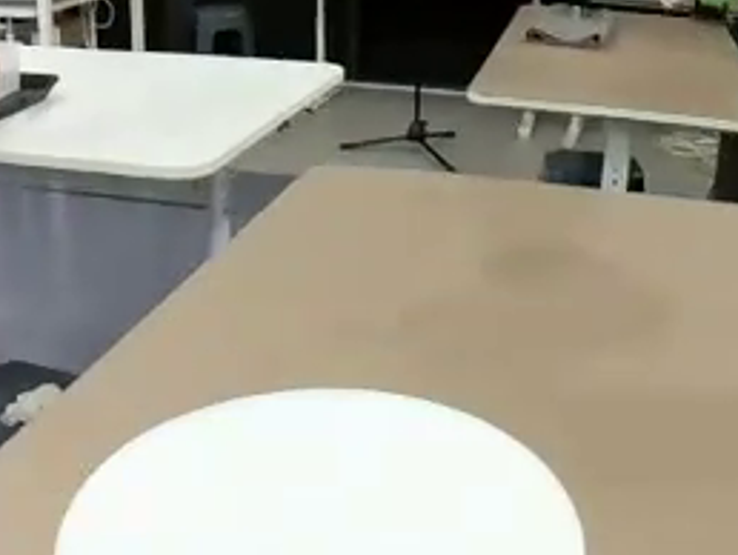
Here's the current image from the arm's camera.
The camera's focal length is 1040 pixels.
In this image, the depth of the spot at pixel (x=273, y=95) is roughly 1.45 m.
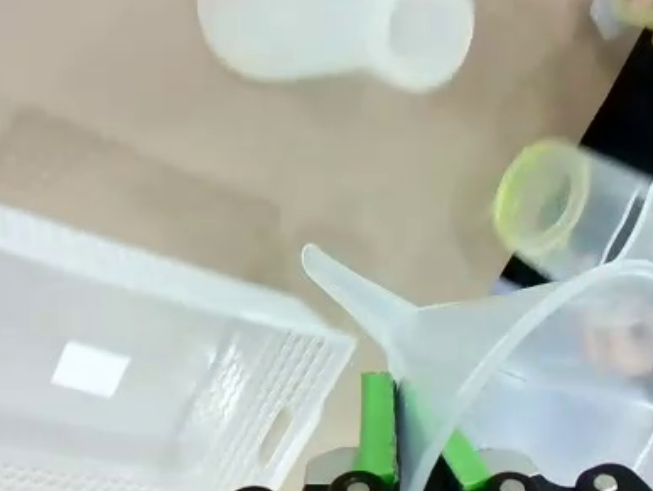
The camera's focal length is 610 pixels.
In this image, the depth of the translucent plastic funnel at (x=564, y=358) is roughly 0.17 m.
